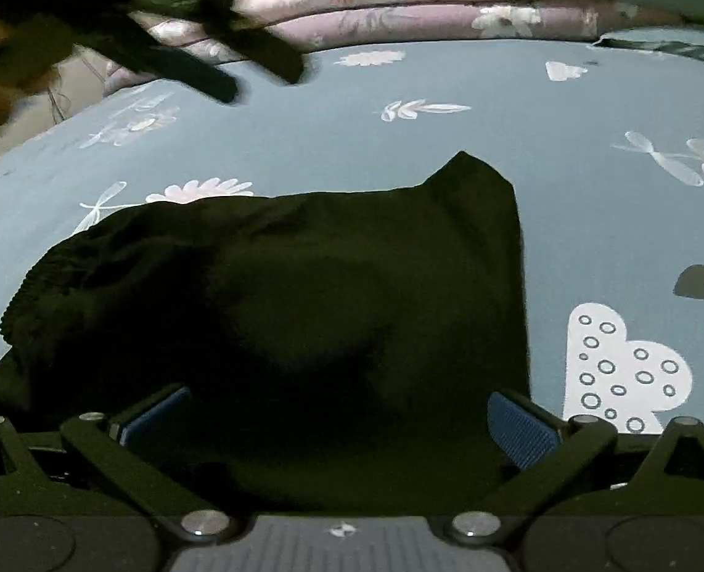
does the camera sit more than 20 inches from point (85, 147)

Yes.

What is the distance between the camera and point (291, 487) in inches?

Depth: 7.1 inches.

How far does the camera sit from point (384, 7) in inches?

Roughly 39.8 inches.

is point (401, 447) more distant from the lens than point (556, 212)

No.

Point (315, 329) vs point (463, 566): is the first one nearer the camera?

No.

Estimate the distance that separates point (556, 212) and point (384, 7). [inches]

About 37.7 inches.

